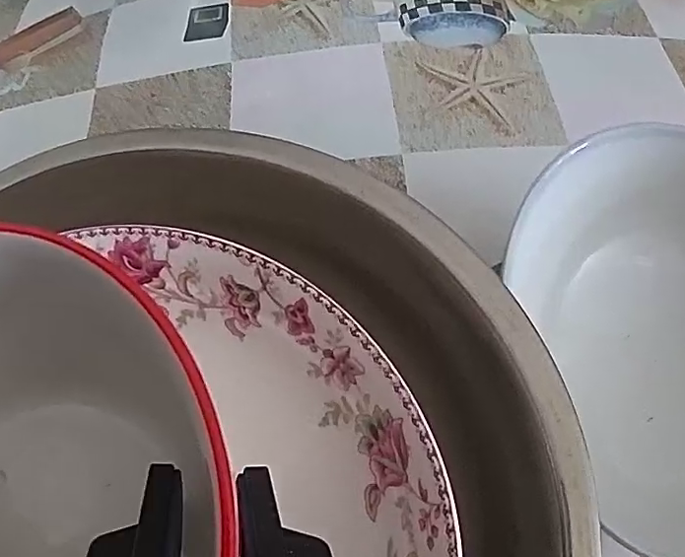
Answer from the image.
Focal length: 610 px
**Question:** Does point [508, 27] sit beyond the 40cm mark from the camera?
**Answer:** no

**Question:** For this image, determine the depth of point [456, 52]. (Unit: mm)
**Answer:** 243mm

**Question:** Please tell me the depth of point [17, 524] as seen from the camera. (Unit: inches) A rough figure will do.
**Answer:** 5in

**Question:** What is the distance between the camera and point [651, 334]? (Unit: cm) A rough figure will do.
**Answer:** 17cm

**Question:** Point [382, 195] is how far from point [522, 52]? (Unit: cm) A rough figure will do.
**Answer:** 14cm

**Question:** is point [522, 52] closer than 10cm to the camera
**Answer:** no

